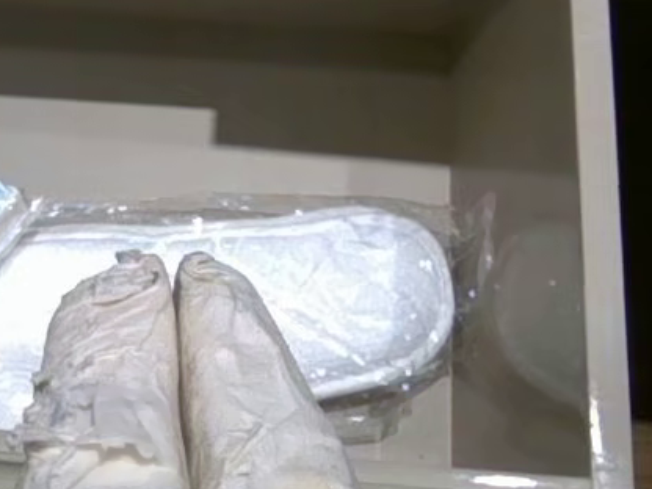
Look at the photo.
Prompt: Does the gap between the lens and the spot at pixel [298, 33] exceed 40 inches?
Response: no

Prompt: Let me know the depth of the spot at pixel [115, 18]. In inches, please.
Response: 22.6

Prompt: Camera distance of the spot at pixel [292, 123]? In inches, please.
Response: 22.6

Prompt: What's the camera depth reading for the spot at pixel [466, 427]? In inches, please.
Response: 20.2

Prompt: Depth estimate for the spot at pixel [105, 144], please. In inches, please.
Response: 21.6

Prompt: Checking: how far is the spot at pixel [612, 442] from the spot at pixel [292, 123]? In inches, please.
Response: 10.0

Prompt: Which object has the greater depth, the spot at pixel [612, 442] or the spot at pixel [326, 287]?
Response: spot at pixel [326, 287]

